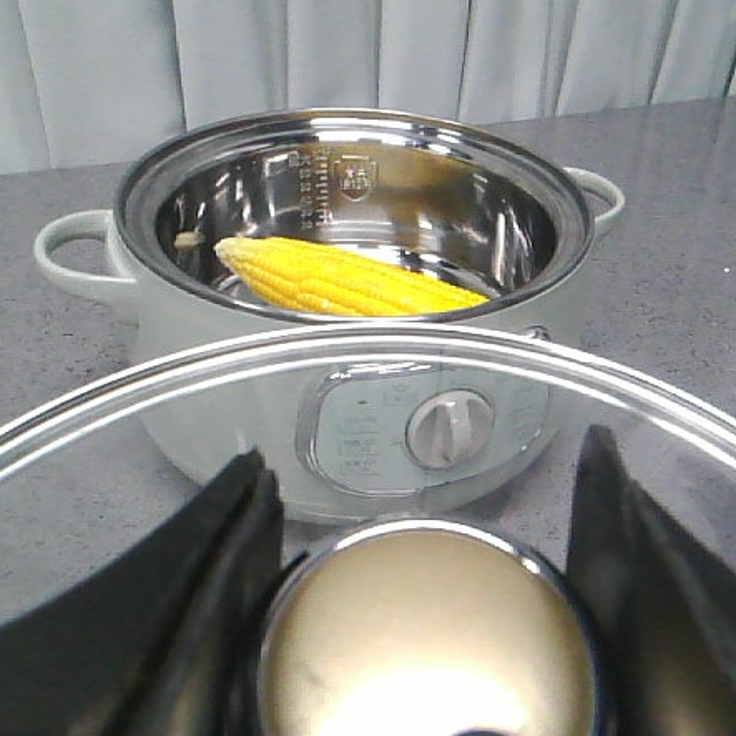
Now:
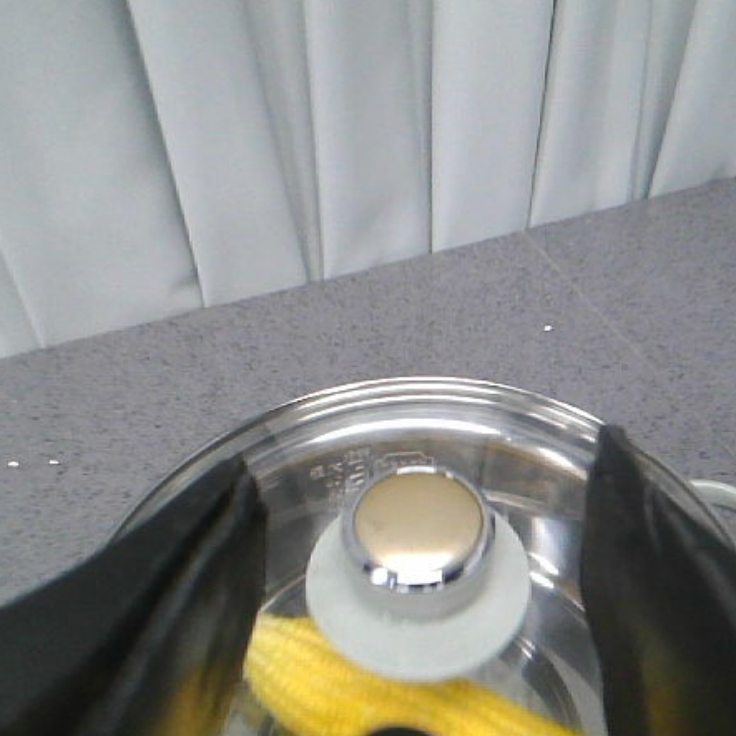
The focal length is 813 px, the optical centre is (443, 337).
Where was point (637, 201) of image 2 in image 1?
[545, 118]
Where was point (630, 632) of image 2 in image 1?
on the gripper
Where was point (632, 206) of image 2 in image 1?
[541, 121]
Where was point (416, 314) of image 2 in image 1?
hidden
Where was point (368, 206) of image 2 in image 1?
[327, 86]
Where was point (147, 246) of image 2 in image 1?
[148, 89]
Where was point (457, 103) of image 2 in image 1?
[401, 4]
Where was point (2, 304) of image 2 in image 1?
[28, 122]
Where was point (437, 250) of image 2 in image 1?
hidden
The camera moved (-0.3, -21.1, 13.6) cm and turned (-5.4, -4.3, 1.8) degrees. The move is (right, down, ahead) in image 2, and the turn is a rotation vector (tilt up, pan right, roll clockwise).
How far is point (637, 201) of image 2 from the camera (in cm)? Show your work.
In image 1: (545, 118)
Lens distortion: small
Without the rotation = (545, 118) rotated by (5.4, 4.3, -1.8) degrees = (603, 26)
Disparity in y = 26 - 201 = -175 px
Pixels from centre = 26 - 337 = -311 px
Depth = (focal length × move down - pixels from centre × move ahead) / disparity = (813 × (-21.1) - (-311) × 13.6) / (-175) = (-17154.3 - (-4229.6)) / (-175) = -12924.7 / (-175) = 73.9 cm
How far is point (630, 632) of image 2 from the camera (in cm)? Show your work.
In image 1: it moves with the camera, so can't triangulate
Depth by eye ≈ 10.0 cm
